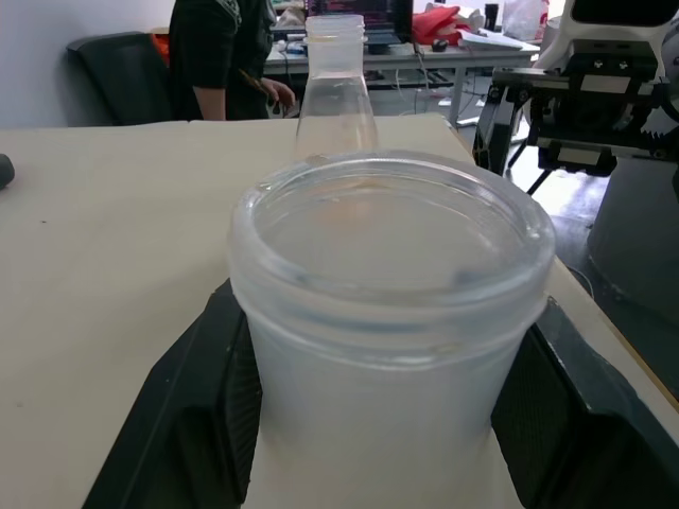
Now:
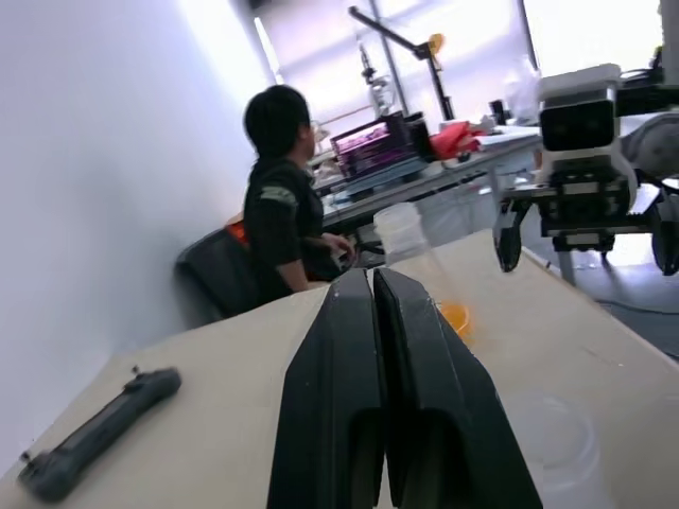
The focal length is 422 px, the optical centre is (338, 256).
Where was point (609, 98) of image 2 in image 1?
out of view
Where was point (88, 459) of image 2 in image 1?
out of view
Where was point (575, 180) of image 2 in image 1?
moved
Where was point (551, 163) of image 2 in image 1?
moved
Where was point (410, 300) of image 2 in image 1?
on the gripper
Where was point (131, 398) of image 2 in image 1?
out of view
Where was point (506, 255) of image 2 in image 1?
moved
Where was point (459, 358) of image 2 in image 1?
on the gripper
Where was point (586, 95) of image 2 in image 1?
out of view
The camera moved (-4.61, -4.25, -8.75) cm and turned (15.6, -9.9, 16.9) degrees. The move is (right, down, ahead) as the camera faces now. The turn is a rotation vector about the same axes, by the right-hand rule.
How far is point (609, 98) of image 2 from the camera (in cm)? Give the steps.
Match in image 1: out of view, so can't triangulate
Depth ≈ 24.6 cm
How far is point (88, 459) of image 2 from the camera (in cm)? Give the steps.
Match in image 1: out of view, so can't triangulate
Depth ≈ 50.7 cm
